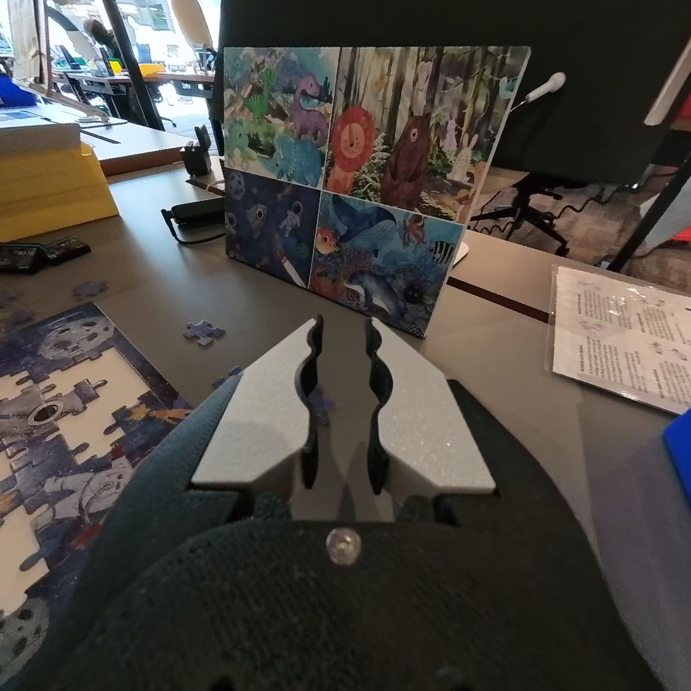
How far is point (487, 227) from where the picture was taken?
2.082m

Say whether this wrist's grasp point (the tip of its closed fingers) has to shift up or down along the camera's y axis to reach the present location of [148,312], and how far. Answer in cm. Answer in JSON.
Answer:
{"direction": "up", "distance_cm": 2.2}

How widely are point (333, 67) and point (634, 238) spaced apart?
1833 millimetres

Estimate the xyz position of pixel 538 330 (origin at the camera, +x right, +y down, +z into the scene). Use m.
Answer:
(0.205, -0.016, 0.309)

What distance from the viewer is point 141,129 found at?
3.102ft

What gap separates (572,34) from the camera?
0.198 meters

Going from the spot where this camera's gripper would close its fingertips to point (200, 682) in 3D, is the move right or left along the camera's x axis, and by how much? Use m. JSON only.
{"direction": "left", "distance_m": 0.018}

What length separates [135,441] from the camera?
0.708ft

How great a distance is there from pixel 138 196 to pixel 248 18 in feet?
1.401

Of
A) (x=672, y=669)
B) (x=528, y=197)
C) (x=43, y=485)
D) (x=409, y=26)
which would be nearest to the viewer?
(x=672, y=669)

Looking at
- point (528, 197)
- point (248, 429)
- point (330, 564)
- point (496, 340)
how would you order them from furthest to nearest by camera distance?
point (528, 197) → point (496, 340) → point (248, 429) → point (330, 564)

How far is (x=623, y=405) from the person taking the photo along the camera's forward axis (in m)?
0.244

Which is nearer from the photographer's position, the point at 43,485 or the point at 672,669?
the point at 672,669

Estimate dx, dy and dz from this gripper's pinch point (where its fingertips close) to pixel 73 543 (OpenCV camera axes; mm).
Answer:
(-160, 131, 18)

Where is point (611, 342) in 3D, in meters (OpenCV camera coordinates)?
(0.270, -0.003, 0.295)

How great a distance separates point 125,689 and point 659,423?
1.118ft

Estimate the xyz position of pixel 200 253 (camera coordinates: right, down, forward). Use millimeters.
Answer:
(-210, -133, 419)

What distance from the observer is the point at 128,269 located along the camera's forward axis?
1.265 feet

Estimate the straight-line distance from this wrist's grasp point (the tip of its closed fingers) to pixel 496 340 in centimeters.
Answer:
21.4

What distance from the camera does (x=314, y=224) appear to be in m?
0.318

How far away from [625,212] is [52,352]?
11.337ft

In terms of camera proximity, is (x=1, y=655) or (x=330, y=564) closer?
(x=330, y=564)

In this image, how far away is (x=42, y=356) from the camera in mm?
274

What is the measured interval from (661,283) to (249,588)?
2423 mm

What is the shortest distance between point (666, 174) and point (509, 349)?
3837 mm

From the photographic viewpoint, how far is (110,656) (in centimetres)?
3.9

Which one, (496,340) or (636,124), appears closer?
(636,124)
